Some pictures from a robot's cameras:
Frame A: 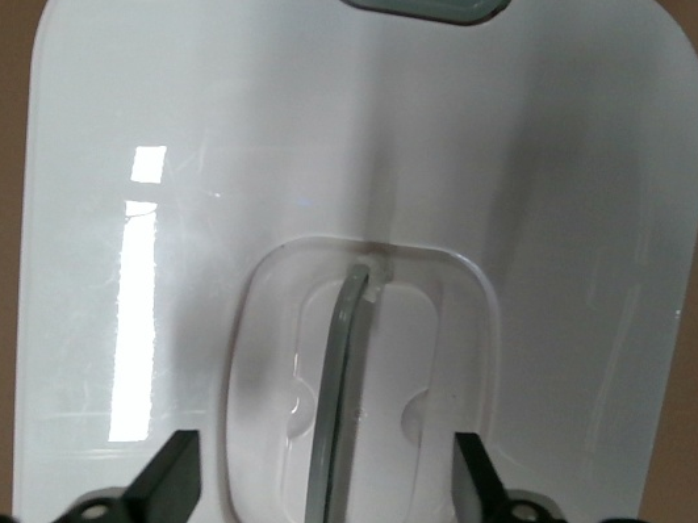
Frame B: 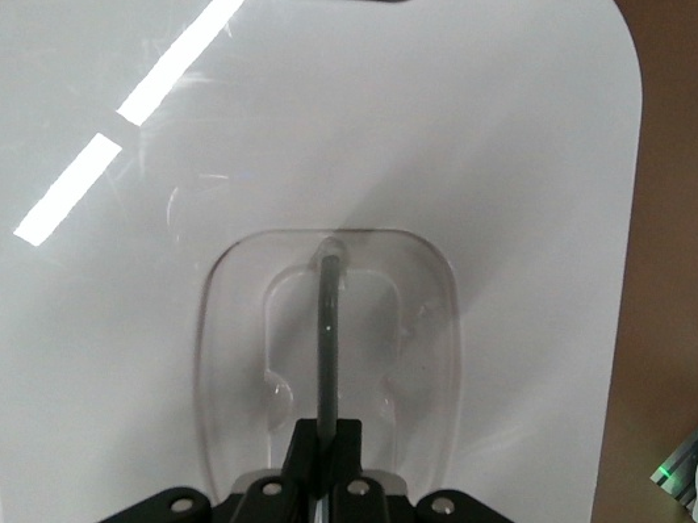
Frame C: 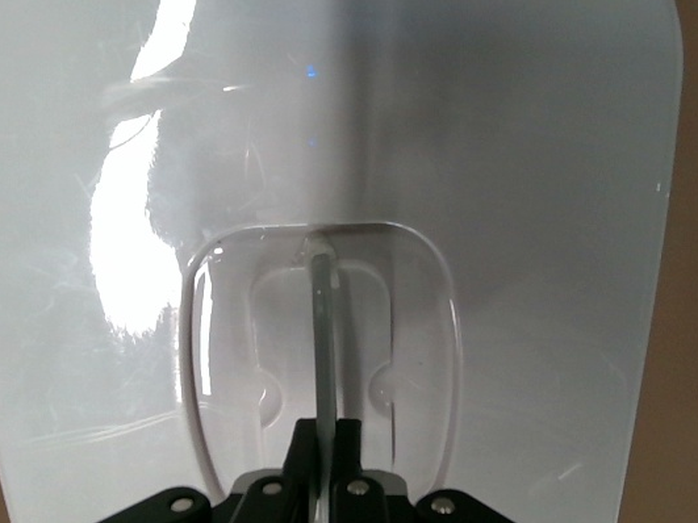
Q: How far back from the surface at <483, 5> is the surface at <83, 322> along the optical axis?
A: The surface at <83, 322> is farther from the camera than the surface at <483, 5> by 3.0 centimeters.
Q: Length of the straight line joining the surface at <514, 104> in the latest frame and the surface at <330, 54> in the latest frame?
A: The estimated distance from the surface at <330, 54> in the latest frame to the surface at <514, 104> in the latest frame is 7.4 centimeters.
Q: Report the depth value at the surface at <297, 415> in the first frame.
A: The depth of the surface at <297, 415> in the first frame is 19.5 centimeters.
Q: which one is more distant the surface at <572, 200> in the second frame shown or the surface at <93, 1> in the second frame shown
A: Of the surface at <572, 200> in the second frame shown and the surface at <93, 1> in the second frame shown, the more remote from the camera is the surface at <572, 200> in the second frame shown.
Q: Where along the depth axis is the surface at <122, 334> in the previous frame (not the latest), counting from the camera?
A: The distance from the camera to the surface at <122, 334> in the previous frame (not the latest) is 18.1 centimeters.
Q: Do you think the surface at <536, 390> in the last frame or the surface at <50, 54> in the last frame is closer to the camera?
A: Checking the surface at <536, 390> in the last frame against the surface at <50, 54> in the last frame, the one with less depth is the surface at <50, 54> in the last frame.
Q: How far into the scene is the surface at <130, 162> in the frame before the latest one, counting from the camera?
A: The surface at <130, 162> in the frame before the latest one appears at a camera distance of 17.0 centimeters.
